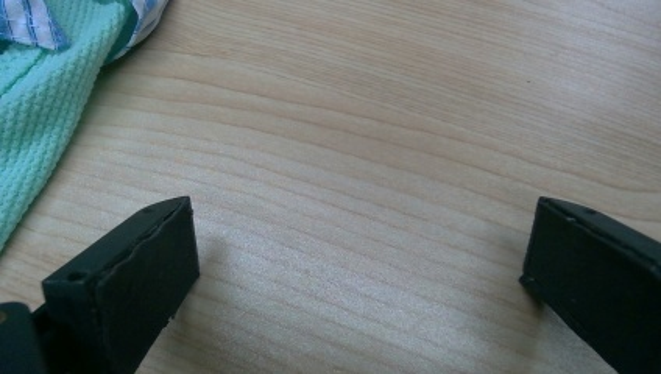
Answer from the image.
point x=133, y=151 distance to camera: 11.3cm
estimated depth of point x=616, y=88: 12.4cm
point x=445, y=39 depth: 13.6cm
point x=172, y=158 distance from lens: 11.2cm
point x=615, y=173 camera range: 10.8cm
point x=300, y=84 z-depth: 12.6cm
